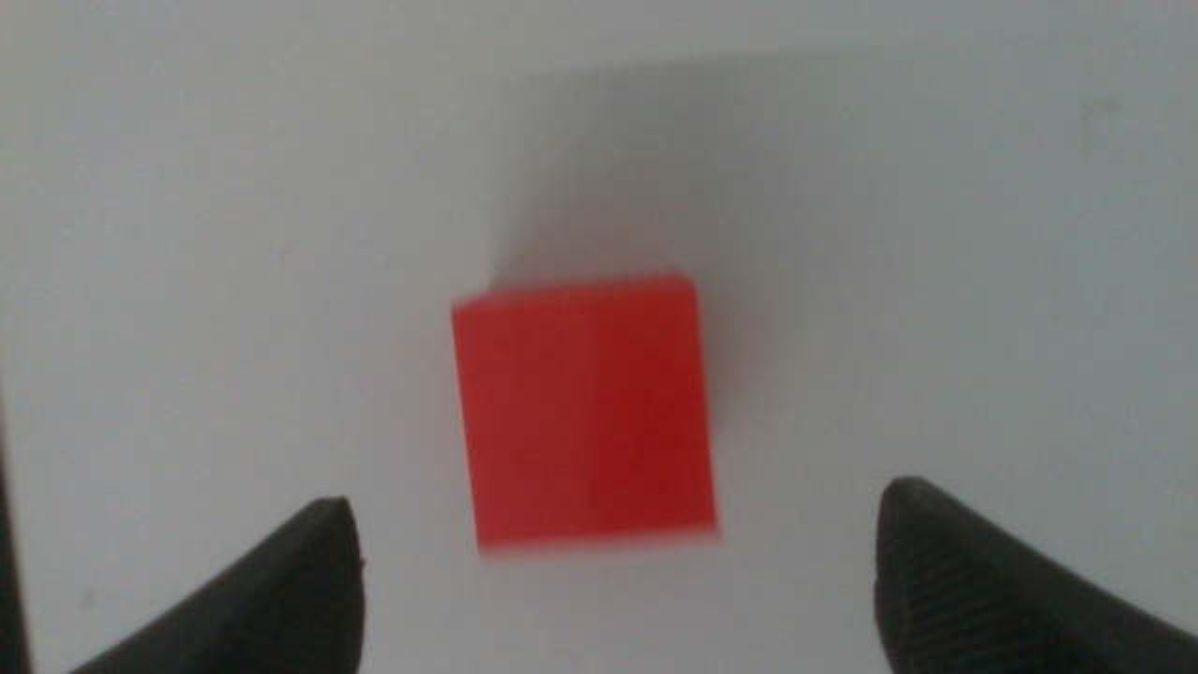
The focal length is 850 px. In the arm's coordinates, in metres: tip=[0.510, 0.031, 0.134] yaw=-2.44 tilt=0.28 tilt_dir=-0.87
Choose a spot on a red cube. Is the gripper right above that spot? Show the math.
Red cube: pixel (581, 356)
Where the gripper would land: (620, 474)
Offset right in the image ≈ -0.007 m
Offset up in the image ≈ 0.024 m
Image right, in the arm's axes = (cos(yaw), sin(yaw)) = (cos(-2.44), sin(-2.44)) = (-0.764, -0.645)
Image up, in the arm's axes = (-sin(yaw), cos(yaw)) = (0.645, -0.764)
Move = offset right · image right + offset up · image up = -0.007 · (-0.764, -0.645) + 0.024 · (0.645, -0.764) = (0.021, -0.014) m
Goal = tip + move = (0.510, 0.031) + (0.021, -0.014) = (0.531, 0.017) m
Length of the move = √(0.021² + (-0.014)²) = 0.025 m
Lined up (within 0.02 m)? 0.025 ≥ 0.02, so no
